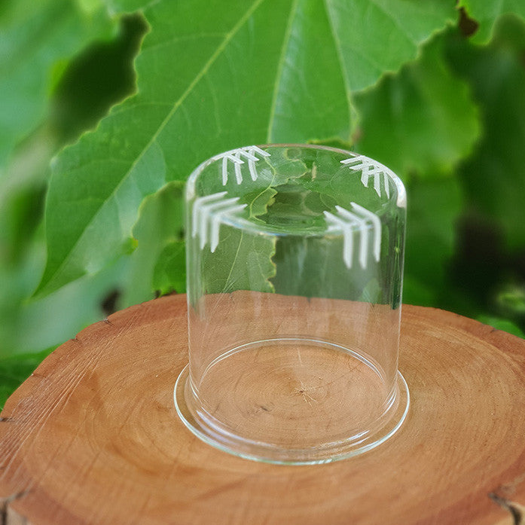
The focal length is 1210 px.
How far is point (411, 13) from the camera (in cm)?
47.1
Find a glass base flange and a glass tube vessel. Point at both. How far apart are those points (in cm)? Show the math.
Glass base flange: pixel (291, 404), depth ≈ 36.5 cm
Glass tube vessel: pixel (294, 303), depth ≈ 40.0 cm
Gap in the image plane ≈ 2.9 cm
Depth gap = 40.0 − 36.5 = 3.5 cm
Straight-line distance = √(gap in the image plane² + depth gap²) = √(2.9² + 3.5²) = 4.5 cm
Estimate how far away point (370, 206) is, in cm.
37.6
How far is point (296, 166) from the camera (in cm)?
38.9
